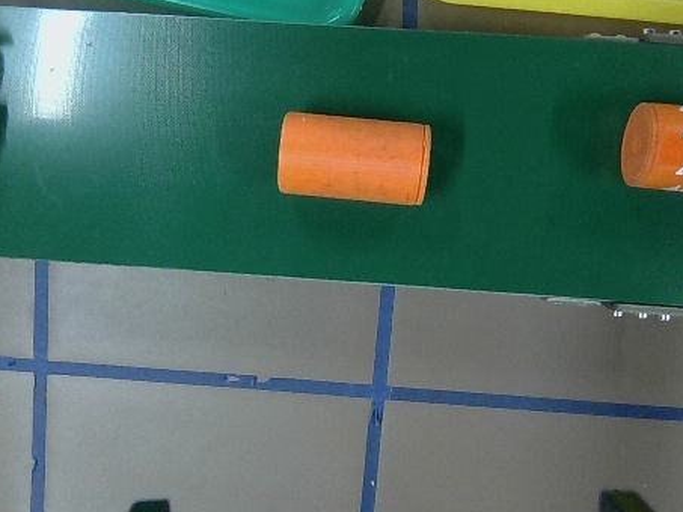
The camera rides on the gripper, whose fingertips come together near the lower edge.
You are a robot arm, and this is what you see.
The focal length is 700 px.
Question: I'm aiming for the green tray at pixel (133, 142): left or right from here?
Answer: Left

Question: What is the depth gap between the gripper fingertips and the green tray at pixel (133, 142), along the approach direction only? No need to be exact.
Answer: ~267 mm

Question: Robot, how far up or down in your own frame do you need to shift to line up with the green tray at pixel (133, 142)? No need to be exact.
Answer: Up 98 mm

